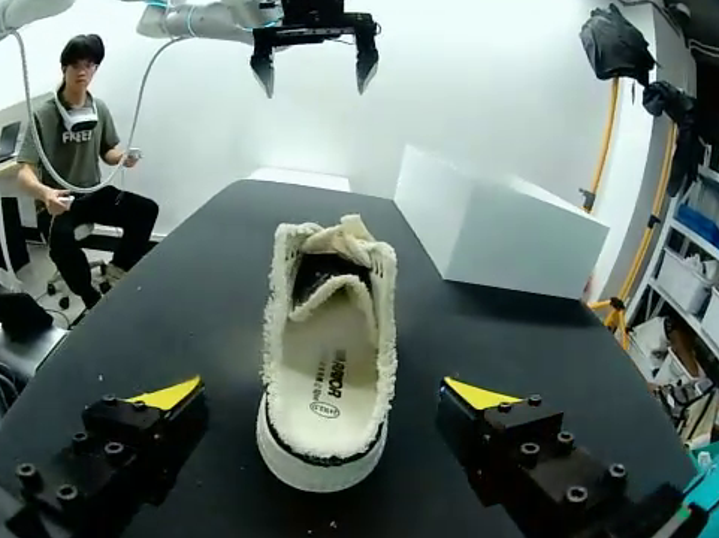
farther from viewpoint pixel (253, 393) vs pixel (474, 54): pixel (474, 54)
farther from viewpoint pixel (310, 375) vs pixel (265, 413): pixel (310, 375)
farther from viewpoint pixel (464, 79) vs the shoe near (328, 362): pixel (464, 79)
farther from viewpoint pixel (389, 377) vs pixel (444, 51): pixel (444, 51)
direct distance pixel (474, 54)–the shoe near (328, 362): 1692 millimetres
dist pixel (265, 413) to pixel (444, 51): 1682 millimetres
pixel (253, 393) ↔ pixel (464, 79) distance: 1655 millimetres
